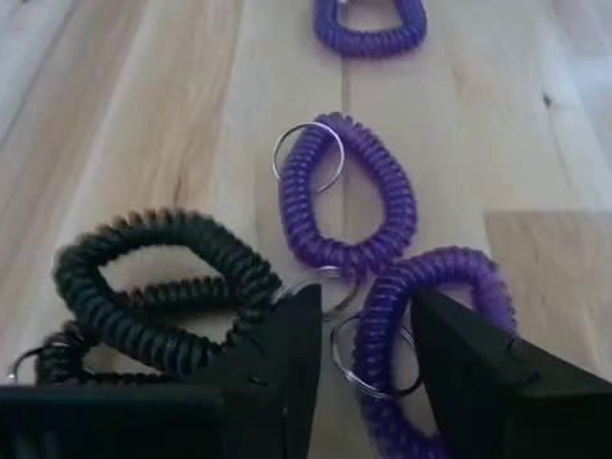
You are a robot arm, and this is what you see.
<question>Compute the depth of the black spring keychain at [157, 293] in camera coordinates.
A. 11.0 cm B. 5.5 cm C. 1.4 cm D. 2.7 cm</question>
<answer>A</answer>
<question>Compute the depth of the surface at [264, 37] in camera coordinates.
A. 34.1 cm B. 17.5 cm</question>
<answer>B</answer>
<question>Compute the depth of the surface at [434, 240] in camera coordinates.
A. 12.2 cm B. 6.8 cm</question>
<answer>A</answer>
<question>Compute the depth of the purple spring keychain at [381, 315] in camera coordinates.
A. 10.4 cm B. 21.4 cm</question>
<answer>A</answer>
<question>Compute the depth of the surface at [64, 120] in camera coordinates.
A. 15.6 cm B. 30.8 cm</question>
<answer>A</answer>
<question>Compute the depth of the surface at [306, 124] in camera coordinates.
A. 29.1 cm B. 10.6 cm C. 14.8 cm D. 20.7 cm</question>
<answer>C</answer>
